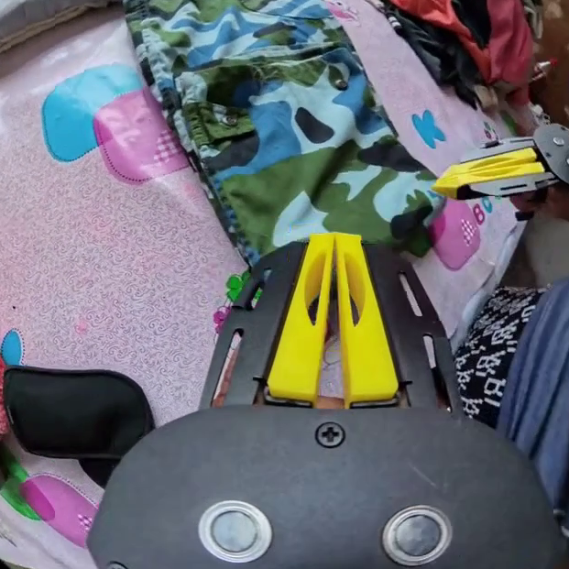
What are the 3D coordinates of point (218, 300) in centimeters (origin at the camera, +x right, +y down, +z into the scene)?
(-6.8, 1.7, 26.5)

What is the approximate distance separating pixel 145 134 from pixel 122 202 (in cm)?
8.3

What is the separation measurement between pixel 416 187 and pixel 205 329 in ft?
1.028

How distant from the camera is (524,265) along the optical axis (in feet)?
5.385

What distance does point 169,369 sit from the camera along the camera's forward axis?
0.821 ft

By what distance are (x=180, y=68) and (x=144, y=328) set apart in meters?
0.294

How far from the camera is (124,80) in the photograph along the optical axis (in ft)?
0.741

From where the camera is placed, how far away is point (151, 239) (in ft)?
0.808

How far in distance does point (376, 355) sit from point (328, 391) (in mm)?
240

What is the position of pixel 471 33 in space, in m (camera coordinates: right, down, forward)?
(0.490, -0.662, 0.342)

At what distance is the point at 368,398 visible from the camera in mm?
65

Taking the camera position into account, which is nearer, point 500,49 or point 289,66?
point 289,66

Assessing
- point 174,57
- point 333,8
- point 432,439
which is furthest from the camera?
point 333,8

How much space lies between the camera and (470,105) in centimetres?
44.6

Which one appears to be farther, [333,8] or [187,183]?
[333,8]

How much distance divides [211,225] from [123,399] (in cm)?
20.0

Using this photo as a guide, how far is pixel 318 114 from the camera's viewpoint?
26.7cm

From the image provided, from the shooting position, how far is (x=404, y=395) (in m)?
0.065

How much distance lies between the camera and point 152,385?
244 millimetres

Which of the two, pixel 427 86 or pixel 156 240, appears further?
pixel 427 86

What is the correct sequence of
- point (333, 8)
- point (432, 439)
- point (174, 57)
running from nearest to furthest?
point (432, 439) → point (174, 57) → point (333, 8)

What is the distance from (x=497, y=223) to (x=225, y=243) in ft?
1.793

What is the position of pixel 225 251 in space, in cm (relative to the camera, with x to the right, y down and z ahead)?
(-6.1, -3.3, 26.3)
